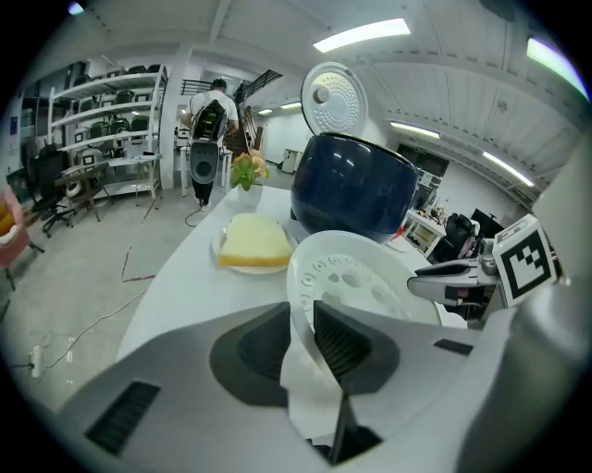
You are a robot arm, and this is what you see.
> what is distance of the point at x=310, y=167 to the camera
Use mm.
241 millimetres.
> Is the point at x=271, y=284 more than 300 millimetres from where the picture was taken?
Nope.
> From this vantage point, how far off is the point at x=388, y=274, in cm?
17.5 centimetres.
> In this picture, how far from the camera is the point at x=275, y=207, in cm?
42.7 centimetres.
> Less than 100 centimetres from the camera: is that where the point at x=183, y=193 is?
Nope.
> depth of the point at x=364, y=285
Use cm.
16.7 centimetres.
